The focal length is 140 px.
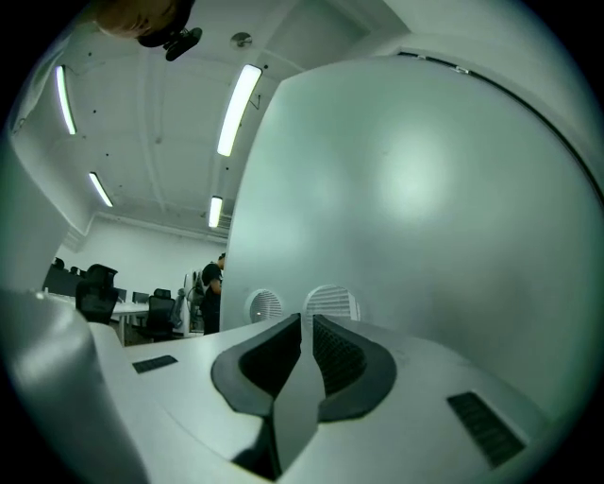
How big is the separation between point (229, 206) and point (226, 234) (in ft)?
3.12

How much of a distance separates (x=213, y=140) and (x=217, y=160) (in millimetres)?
424

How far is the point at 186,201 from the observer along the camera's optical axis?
3154 mm

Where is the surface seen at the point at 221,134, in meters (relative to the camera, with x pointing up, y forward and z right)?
(1.278, 1.309, -1.000)

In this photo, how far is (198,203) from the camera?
331.4cm

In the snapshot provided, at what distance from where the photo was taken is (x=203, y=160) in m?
2.31

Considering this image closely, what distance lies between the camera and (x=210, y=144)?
6.733ft

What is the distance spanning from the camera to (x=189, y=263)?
343.1cm

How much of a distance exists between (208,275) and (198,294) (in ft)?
0.80

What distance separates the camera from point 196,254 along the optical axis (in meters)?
3.62

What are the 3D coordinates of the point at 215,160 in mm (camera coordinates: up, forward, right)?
(1644, 2346, -1799)

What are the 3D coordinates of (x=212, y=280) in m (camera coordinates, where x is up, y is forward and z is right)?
(-0.433, 1.428, -1.055)

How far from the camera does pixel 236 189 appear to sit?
3224 millimetres

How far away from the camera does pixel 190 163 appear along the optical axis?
89.33 inches

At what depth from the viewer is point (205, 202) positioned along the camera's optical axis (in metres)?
3.35
